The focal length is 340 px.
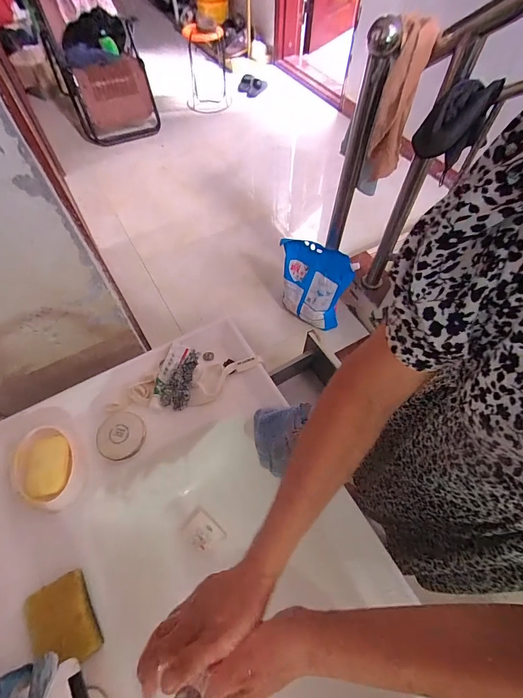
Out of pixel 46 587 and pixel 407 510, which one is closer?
pixel 46 587

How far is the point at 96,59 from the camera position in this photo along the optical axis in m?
1.85

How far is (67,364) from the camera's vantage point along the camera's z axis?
2.077ft

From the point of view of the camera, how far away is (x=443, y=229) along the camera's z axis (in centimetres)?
22.1

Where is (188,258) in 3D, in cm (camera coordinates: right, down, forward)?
(-34.9, -42.9, 161.2)

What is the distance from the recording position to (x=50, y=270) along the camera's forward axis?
48.4 centimetres

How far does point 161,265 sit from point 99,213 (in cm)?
58.7

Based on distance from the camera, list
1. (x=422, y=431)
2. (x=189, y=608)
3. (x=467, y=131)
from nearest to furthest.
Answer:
(x=189, y=608) → (x=422, y=431) → (x=467, y=131)

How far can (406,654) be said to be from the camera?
281mm

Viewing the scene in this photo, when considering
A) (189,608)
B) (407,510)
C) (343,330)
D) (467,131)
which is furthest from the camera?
(343,330)

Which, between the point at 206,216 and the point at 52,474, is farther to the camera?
the point at 206,216

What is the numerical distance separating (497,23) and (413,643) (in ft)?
3.44

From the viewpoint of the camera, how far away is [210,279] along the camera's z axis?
1589mm

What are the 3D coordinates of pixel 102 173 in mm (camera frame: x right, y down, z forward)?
(-894, -985, 1904)

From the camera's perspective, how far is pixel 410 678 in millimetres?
275

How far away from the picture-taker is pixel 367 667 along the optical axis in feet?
0.92

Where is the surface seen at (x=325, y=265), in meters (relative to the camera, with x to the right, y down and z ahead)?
(0.244, -0.321, 1.304)

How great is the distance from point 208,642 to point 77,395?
410 mm

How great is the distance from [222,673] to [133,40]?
108.54 inches

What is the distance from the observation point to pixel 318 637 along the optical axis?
0.980 ft

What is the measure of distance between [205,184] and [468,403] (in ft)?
7.16

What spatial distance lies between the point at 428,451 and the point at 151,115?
2.47m

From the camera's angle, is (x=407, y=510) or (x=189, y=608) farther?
(x=407, y=510)
